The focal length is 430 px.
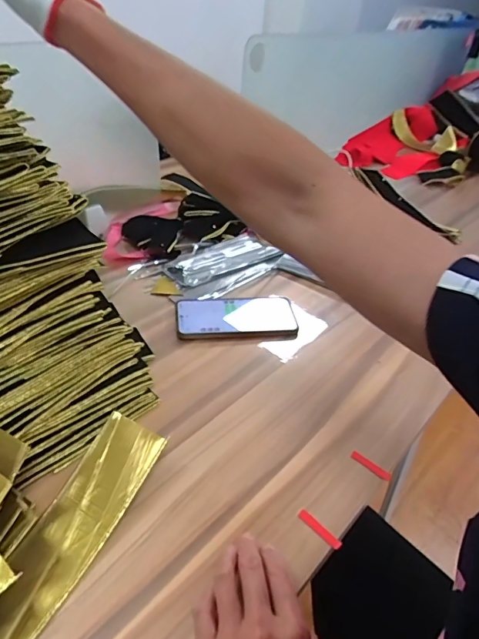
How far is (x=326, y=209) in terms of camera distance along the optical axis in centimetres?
27.5

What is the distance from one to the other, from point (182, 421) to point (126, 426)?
0.268 feet

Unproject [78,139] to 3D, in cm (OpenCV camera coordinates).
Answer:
(-36.5, -40.7, 98.1)

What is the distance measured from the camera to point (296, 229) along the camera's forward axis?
0.292 meters

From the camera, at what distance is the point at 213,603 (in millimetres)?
309

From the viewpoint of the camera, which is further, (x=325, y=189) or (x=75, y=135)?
(x=75, y=135)

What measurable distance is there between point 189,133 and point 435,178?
1.013 meters

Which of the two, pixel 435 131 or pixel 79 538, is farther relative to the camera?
pixel 435 131

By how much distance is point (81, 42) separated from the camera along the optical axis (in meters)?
0.312

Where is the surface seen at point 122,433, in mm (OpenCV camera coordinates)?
(-110, 108, 409)

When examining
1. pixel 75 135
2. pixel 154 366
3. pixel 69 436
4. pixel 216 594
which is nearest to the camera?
pixel 216 594

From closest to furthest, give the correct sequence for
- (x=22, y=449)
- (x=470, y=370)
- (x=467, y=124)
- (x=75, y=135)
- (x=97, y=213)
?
(x=470, y=370), (x=22, y=449), (x=97, y=213), (x=75, y=135), (x=467, y=124)

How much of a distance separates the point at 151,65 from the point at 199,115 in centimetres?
5.2

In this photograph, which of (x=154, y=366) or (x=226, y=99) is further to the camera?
(x=154, y=366)

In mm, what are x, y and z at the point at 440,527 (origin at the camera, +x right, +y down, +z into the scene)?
(609, 630, 1309)

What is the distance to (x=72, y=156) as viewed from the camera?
40.59 inches

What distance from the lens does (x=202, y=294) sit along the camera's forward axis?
0.665 metres

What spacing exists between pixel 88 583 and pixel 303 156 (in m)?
0.357

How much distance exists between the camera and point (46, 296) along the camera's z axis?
0.430 metres

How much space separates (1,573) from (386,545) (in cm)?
55.0

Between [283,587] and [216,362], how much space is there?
27.8cm

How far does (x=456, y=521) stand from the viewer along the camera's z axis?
4.332ft

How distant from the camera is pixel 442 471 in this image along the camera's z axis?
4.473 feet
